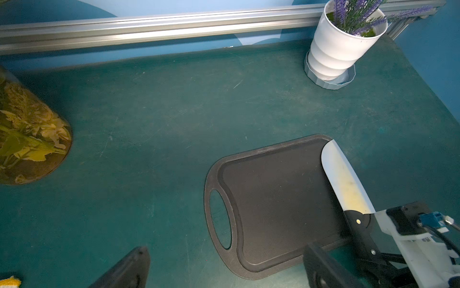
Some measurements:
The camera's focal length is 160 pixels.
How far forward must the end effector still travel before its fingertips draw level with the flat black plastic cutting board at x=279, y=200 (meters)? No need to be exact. About 0.17 m.
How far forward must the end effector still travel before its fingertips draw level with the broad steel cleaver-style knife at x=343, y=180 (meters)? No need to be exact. About 0.20 m.
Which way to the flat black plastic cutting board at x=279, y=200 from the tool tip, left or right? Right.
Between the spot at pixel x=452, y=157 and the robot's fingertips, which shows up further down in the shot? The robot's fingertips.
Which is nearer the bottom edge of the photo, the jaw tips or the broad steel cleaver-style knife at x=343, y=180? The jaw tips.
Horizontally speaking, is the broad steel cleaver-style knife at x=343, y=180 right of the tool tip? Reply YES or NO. YES.
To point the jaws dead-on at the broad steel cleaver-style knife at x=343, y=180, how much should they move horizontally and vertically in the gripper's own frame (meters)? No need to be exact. Right by 0.23 m and down by 0.10 m.
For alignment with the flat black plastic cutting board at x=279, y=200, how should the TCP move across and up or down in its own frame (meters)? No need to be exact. Right by 0.10 m and down by 0.12 m.
